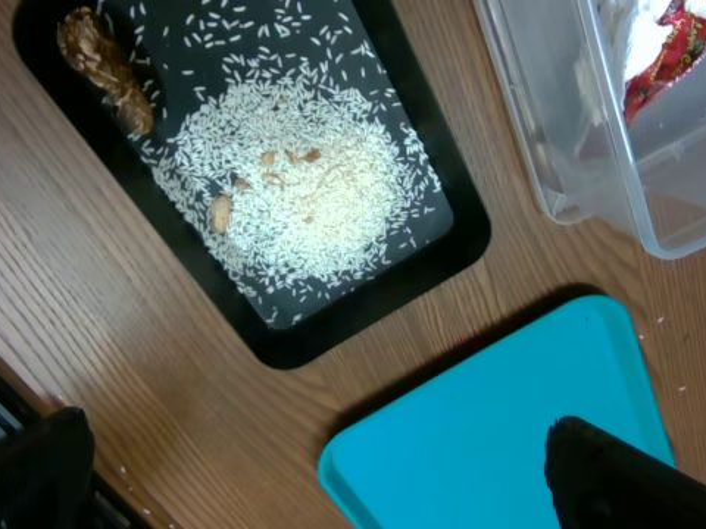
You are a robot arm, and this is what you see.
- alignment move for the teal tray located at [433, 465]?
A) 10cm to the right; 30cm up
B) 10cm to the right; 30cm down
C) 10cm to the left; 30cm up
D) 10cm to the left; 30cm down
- B) 10cm to the right; 30cm down
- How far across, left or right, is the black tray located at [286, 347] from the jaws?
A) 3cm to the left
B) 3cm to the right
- A) 3cm to the left
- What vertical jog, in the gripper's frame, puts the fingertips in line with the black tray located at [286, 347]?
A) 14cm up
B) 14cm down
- B) 14cm down
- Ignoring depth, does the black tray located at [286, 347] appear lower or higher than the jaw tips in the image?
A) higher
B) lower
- A) higher
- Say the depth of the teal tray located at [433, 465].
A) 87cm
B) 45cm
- B) 45cm
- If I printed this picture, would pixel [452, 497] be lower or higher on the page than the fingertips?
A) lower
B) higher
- A) lower
